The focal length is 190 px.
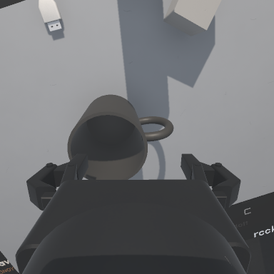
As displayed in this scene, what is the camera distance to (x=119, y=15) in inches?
9.22

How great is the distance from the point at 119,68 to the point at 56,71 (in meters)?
0.08

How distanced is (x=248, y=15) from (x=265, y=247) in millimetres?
1606

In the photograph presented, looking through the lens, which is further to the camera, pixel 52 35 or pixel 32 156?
pixel 32 156

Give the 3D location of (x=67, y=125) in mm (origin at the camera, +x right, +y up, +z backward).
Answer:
(-99, 17, -275)

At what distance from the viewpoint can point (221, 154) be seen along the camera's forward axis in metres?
0.32

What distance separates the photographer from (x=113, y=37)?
24.2 cm

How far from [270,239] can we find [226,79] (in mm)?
1515

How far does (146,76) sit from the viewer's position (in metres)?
0.26

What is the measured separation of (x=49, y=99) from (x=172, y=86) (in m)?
0.17

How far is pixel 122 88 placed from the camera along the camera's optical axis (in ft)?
0.87

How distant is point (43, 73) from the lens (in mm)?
249

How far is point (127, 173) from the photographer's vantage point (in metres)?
0.20

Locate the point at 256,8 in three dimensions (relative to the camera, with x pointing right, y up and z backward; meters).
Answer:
(0.152, 0.164, -0.245)

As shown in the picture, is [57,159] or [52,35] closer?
[52,35]

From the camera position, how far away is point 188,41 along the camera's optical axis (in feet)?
0.83
